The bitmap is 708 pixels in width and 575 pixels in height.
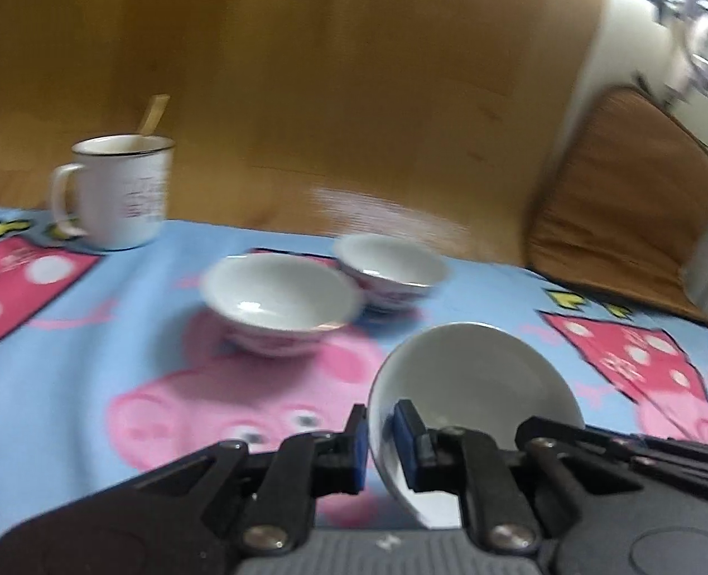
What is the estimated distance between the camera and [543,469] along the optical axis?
7.6 centimetres

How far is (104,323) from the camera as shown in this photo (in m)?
0.229

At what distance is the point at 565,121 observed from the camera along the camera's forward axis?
1.461ft

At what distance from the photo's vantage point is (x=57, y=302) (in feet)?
0.770

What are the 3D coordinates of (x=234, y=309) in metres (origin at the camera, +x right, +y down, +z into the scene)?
(-0.071, 0.013, 0.241)

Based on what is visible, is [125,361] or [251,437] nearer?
[251,437]

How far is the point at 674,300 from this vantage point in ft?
1.695

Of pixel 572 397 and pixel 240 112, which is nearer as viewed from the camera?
pixel 572 397

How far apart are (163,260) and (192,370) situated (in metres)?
0.137

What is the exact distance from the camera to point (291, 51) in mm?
378

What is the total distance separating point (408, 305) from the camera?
0.297 m

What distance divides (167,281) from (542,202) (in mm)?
457

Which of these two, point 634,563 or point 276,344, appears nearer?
point 634,563

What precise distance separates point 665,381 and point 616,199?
286 millimetres

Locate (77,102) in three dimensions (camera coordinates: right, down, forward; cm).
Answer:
(-31.6, -21.3, 35.9)

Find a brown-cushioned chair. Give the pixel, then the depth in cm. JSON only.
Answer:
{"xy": [629, 201], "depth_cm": 48.9}

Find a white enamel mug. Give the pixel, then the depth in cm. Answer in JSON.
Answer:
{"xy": [119, 193], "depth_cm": 29.3}

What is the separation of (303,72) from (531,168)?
300 millimetres

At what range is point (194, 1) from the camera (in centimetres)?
33.1
